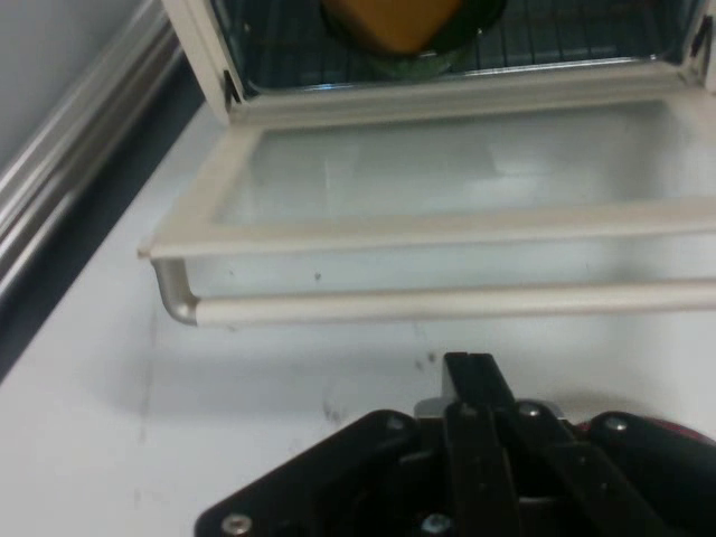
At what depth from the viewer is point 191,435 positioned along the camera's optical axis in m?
0.509

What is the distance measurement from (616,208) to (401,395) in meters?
0.206

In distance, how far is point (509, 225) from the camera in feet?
1.283

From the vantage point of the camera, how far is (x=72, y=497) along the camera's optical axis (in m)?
0.496

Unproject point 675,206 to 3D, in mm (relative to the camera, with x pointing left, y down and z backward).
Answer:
(-179, -35, -387)

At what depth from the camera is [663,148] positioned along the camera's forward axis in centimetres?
58.0

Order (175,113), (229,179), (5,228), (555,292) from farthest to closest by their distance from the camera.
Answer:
(175,113) → (5,228) → (229,179) → (555,292)

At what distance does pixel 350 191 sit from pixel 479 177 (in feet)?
0.377

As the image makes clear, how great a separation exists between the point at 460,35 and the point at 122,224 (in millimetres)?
345

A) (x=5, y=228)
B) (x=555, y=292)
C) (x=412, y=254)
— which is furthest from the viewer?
(x=5, y=228)

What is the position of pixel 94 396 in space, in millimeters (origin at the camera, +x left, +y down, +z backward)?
(208, 101, -536)

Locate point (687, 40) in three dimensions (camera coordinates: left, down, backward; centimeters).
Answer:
(-26.7, -18.5, -55.6)

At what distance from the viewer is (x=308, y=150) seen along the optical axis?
2.096 ft

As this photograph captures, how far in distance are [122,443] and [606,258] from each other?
399mm

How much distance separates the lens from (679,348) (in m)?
0.490

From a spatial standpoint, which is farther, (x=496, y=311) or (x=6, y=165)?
(x=6, y=165)

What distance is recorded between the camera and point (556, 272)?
21.11 inches

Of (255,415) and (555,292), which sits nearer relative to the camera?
(555,292)

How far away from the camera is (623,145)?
59.2cm

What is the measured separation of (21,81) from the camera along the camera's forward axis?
2.513 feet

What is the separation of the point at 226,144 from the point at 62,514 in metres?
0.307

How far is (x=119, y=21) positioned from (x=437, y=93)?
485 mm

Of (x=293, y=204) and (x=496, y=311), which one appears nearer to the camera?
(x=496, y=311)
